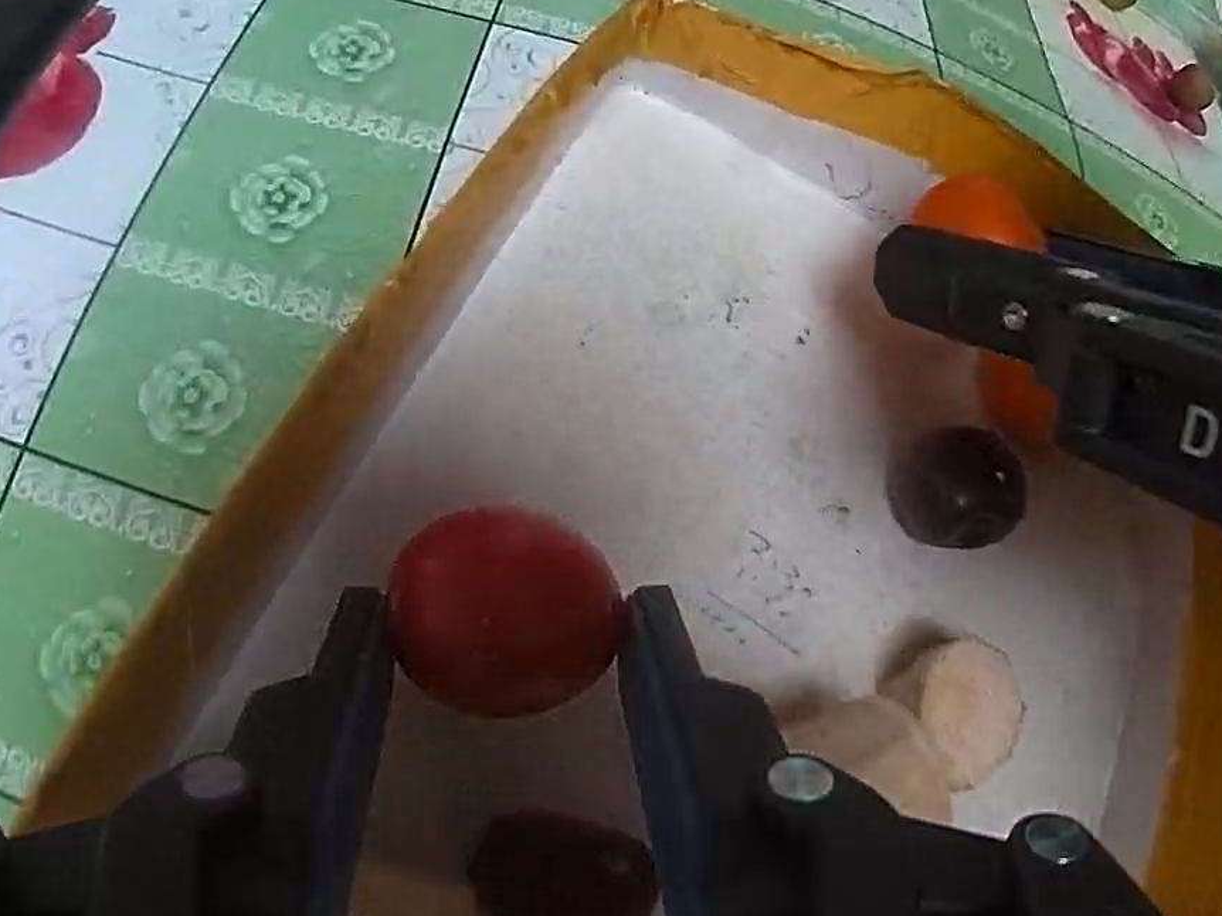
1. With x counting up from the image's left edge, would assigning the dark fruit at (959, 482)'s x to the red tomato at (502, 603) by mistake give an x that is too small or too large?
too large
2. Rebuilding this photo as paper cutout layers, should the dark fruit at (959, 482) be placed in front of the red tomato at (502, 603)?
no
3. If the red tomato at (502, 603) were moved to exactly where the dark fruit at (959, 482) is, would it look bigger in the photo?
no
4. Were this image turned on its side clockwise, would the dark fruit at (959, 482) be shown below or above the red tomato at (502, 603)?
below
